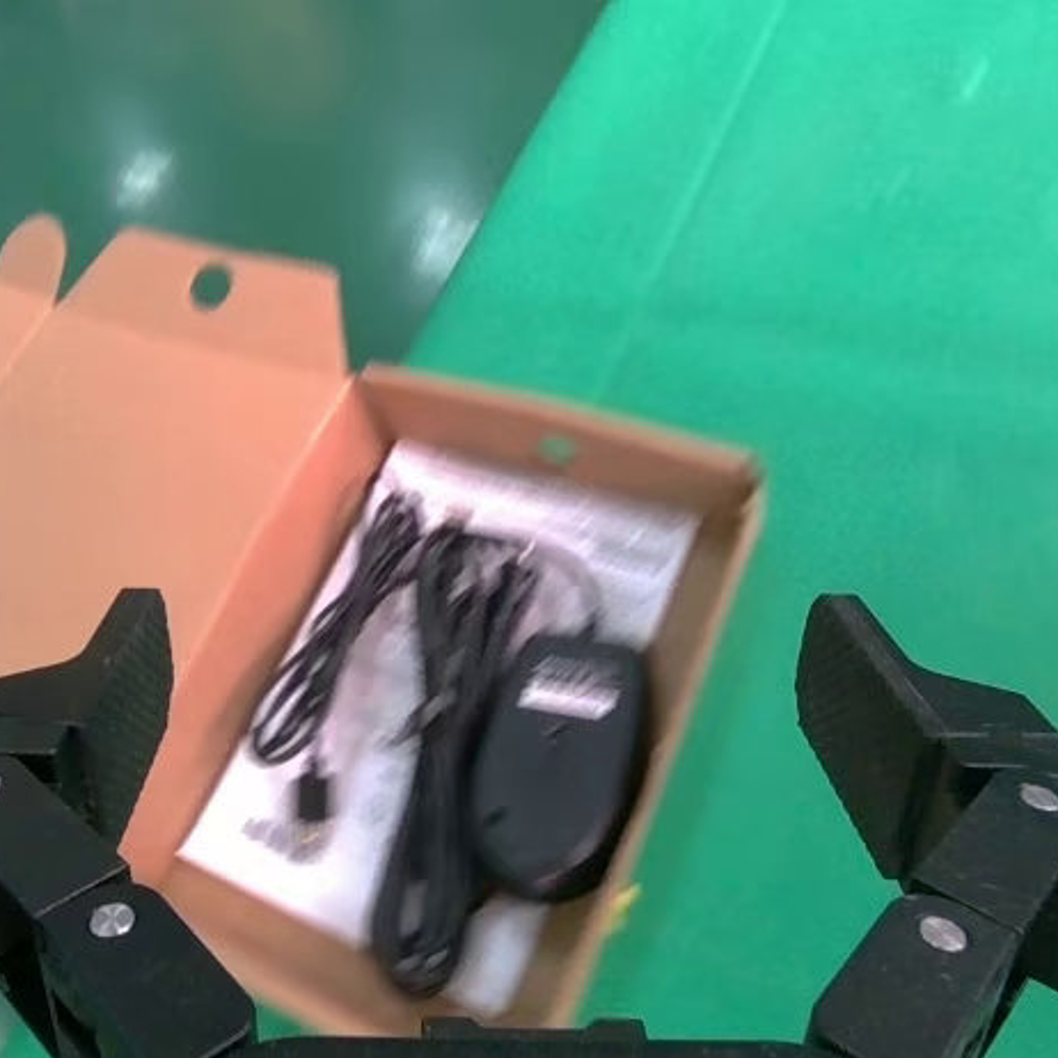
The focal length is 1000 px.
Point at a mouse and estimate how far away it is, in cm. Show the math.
Position in the image: (562, 754)
Edges: (516, 896), (602, 638)
Apparent size = √((602 − 516)² + (896 − 638)²) = 272 px
Physical size ≈ 10.0 cm
Depth = focal length × physical size / apparent size = 1000 × 10.0 / 272 = 36.8 cm
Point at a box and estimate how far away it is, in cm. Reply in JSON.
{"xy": [713, 495], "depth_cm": 40.2}
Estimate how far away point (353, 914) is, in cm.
37.5
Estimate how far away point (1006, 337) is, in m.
0.43
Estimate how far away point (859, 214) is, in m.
0.48
